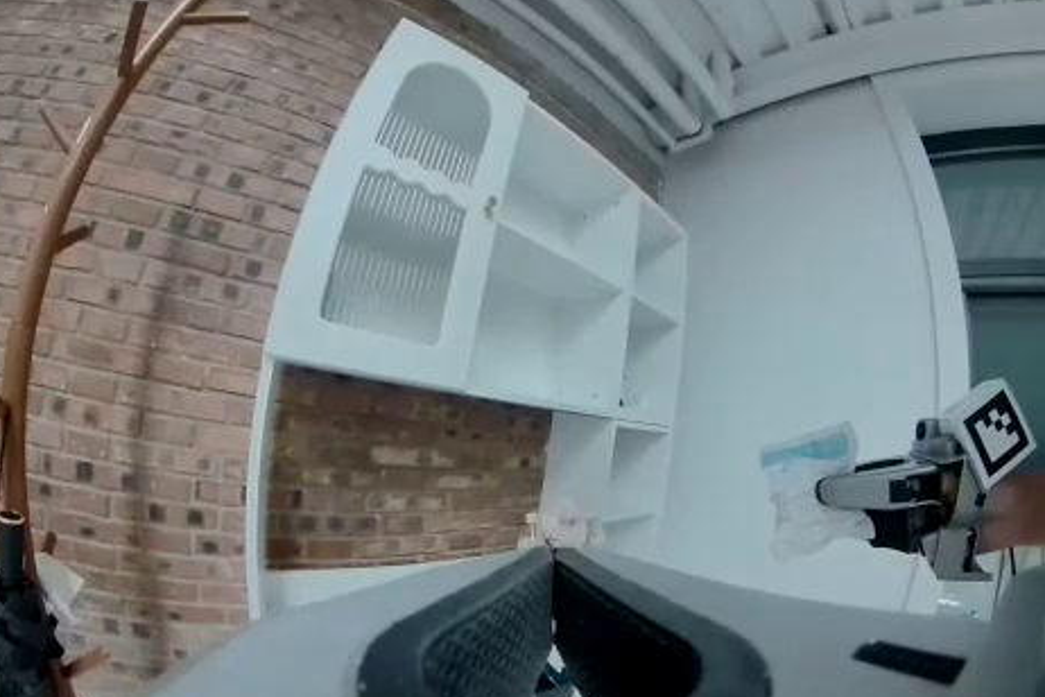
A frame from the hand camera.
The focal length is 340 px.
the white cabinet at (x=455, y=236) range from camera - 20.8 in
